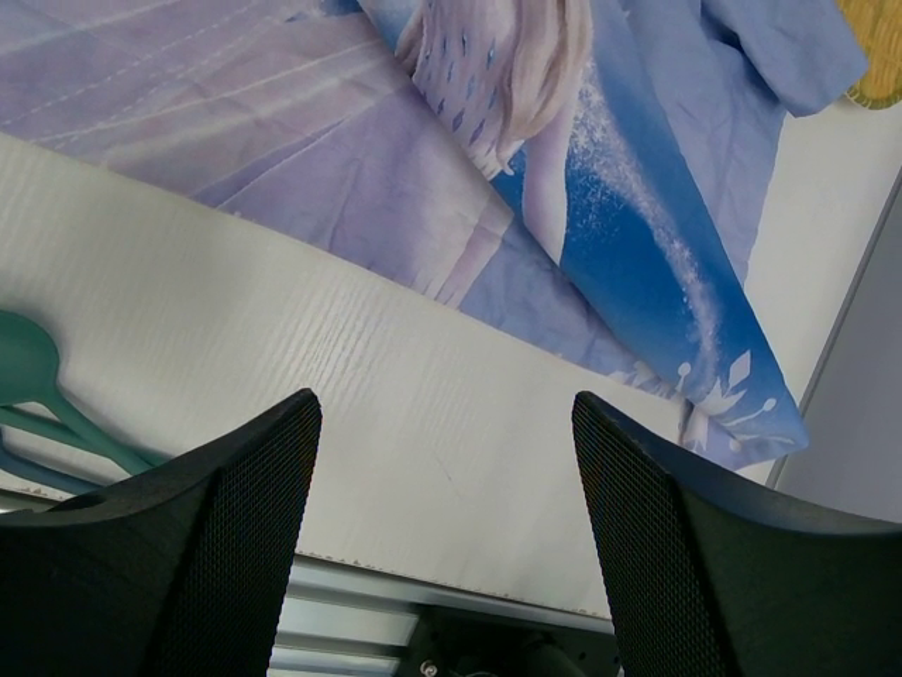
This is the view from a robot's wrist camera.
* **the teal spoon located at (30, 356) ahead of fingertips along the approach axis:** 2.2 inches
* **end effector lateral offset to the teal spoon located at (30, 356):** Left: 6.7 inches
